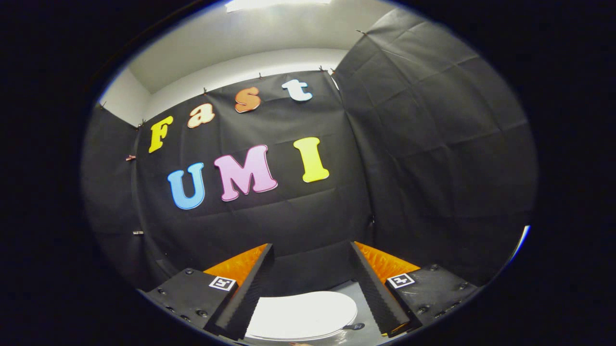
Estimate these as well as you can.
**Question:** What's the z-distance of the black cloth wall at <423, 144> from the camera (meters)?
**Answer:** 0.541m.

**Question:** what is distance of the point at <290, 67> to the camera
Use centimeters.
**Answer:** 114.3cm.

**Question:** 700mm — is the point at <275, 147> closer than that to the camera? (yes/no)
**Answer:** No.

